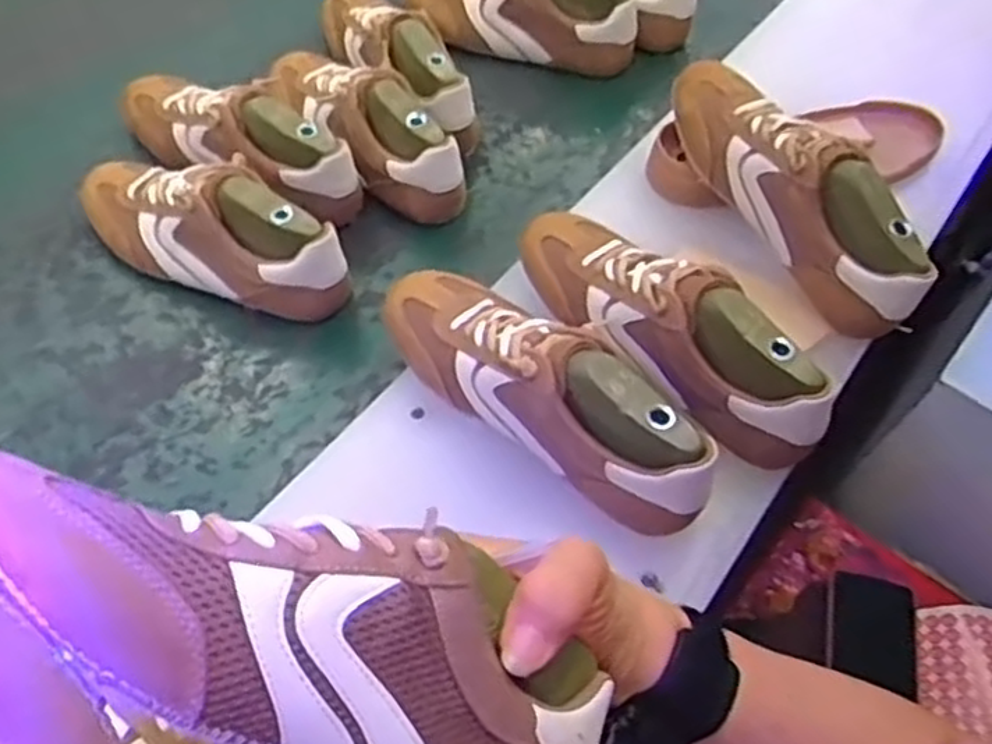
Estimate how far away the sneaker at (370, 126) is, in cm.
79.4
